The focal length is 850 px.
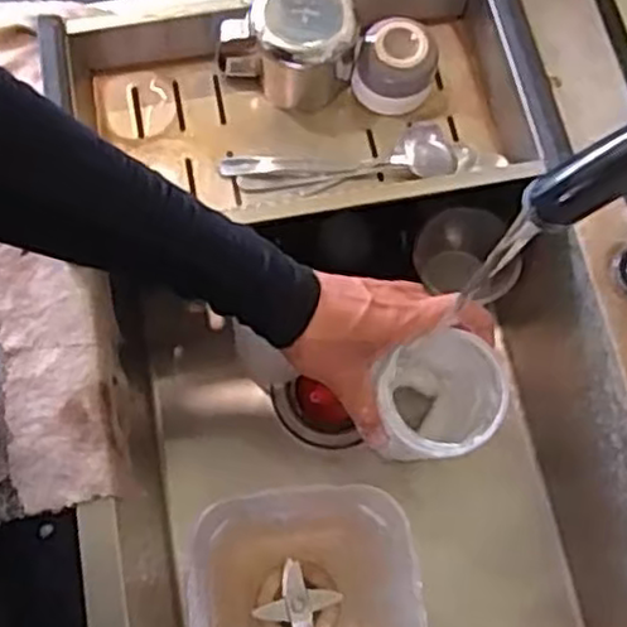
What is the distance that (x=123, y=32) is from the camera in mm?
667

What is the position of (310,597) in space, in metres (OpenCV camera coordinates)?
(-0.003, 0.226, 0.688)

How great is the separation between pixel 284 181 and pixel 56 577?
0.34m

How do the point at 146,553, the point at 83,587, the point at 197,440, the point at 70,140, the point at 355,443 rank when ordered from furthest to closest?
the point at 197,440 → the point at 355,443 → the point at 146,553 → the point at 83,587 → the point at 70,140

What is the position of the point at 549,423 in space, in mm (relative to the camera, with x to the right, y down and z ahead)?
(229, 106, 844)

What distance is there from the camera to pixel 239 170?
0.67 metres

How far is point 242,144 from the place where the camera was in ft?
2.26

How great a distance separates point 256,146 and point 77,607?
0.37 meters

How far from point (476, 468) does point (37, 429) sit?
1.309 ft

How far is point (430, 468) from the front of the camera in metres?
0.77

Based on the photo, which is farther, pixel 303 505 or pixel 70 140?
pixel 303 505

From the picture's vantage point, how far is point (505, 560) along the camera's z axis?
2.487 feet

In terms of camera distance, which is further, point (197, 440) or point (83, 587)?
point (197, 440)

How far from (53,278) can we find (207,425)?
0.47 meters

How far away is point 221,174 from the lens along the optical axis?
2.221ft

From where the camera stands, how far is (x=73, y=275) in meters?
0.59

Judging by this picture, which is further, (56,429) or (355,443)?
(355,443)

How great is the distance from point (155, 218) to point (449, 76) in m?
0.35

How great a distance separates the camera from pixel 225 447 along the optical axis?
1.03 metres

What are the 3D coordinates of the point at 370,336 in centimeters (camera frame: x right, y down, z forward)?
(3.7, 1.5, 55.8)

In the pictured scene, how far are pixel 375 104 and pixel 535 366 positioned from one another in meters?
0.32

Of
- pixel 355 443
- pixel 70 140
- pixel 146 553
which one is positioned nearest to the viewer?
pixel 70 140

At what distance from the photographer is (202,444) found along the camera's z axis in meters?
1.03
